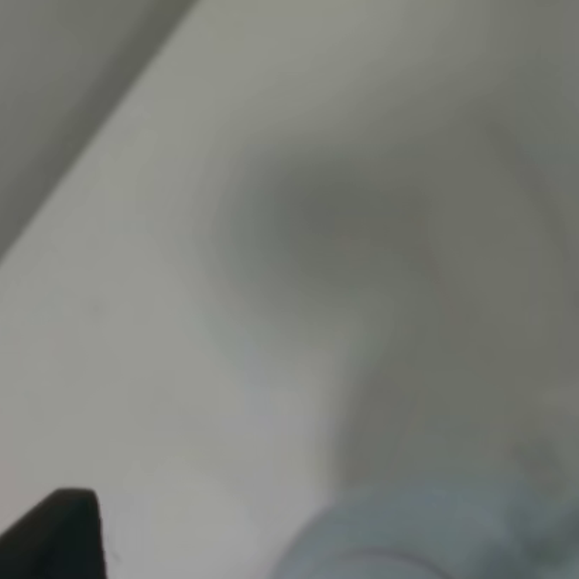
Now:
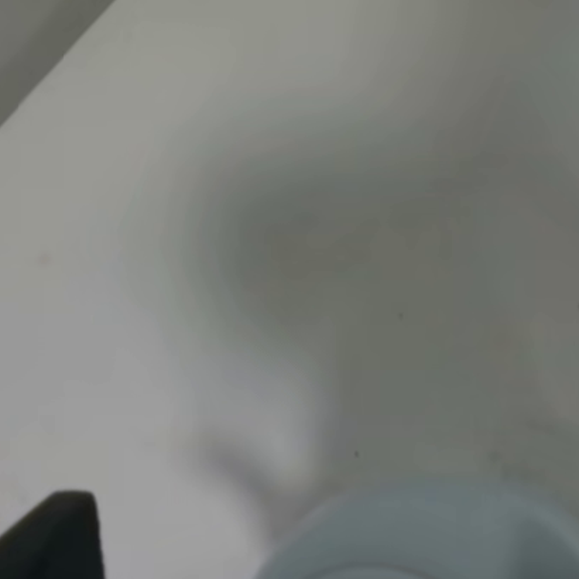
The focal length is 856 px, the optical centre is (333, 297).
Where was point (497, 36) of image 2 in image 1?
[472, 63]
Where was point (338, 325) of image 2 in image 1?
[357, 340]
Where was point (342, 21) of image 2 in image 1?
[332, 65]
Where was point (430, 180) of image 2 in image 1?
[425, 200]
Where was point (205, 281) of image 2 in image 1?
[235, 313]
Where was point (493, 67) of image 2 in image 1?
[471, 92]
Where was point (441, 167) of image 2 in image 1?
[434, 187]
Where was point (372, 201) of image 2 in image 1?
[375, 224]
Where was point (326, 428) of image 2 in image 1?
[356, 435]
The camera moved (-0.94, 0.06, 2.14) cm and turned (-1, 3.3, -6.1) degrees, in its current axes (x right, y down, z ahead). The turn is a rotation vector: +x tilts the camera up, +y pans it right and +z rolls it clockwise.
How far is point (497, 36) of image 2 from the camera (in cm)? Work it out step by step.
Same point in image 1: (472, 63)
Lens distortion: small
Without the rotation = (472, 63) rotated by (1, -3.3, 6.1) degrees = (447, 62)
Shift in x = 447 - 497 = -50 px
Pixels from centre = 447 - 333 = 114 px
Depth = (focal length * move right - pixels from centre * move ahead) / shift = (856 * (-0.94) - 114 * 2.14) / (-50) = (-804.64 - 243.96) / (-50) = -1048.6 / (-50) = 21.0 cm
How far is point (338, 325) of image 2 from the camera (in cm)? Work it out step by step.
Same point in image 1: (357, 340)
Lens distortion: small
Without the rotation = (357, 340) rotated by (1, -3.3, 6.1) degrees = (304, 325)
Shift in x = 304 - 338 = -34 px
Pixels from centre = 304 - 333 = -29 px
Depth = (focal length * move right - pixels from centre * move ahead) / shift = (856 * (-0.94) - (-29) * 2.14) / (-34) = (-804.64 - (-62.06)) / (-34) = -742.58 / (-34) = 21.8 cm
